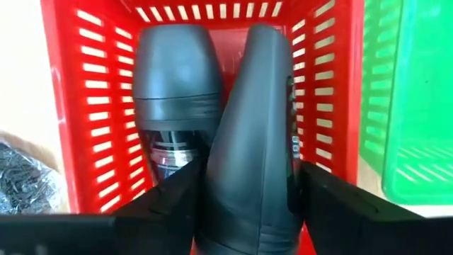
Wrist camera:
> Which direction in the image should the dark grey bottle @ (178,87) move to be in line with the gripper? Say right or left.
right
> Would moving right or moving left take the gripper away from the green basket @ (423,131)?
left
> Hey, if I nudge the gripper 0.7 inches forward, are the fingertips going to end up past the green basket @ (423,131)? Return a boolean.
false
> To get to the dark grey bottle @ (178,87), what vertical direction in the photo does the green basket @ (423,131) need to move in?
up
> Would a robot that picked up the dark grey bottle @ (178,87) and carried it to the green basket @ (423,131) need to move it farther from the camera or closer to the camera?
farther
